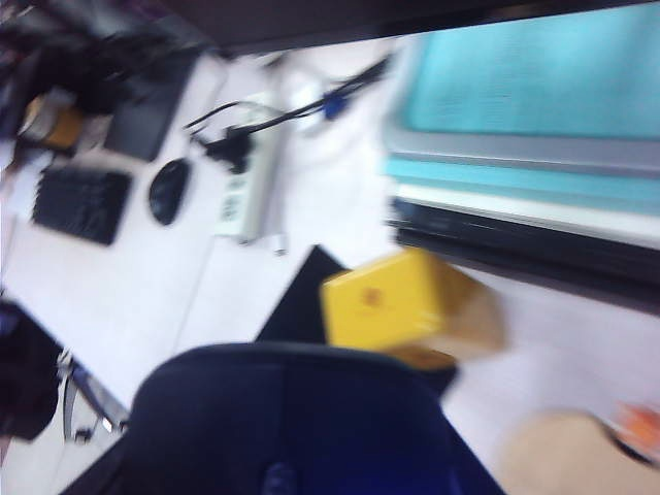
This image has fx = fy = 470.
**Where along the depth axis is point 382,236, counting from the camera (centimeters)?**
48.7

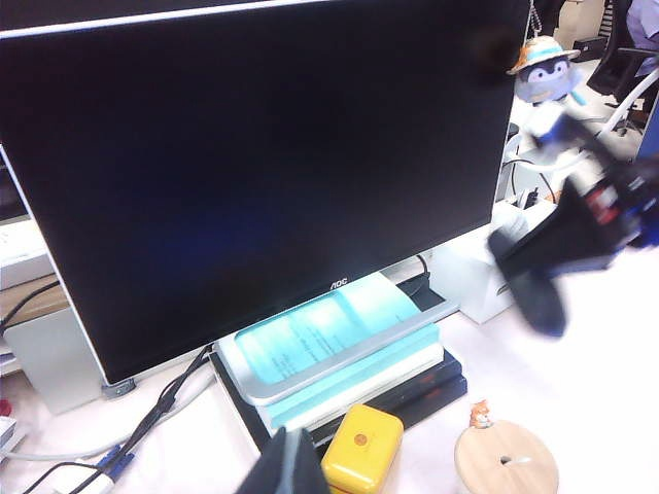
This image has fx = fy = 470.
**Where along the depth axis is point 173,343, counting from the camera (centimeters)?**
47.5

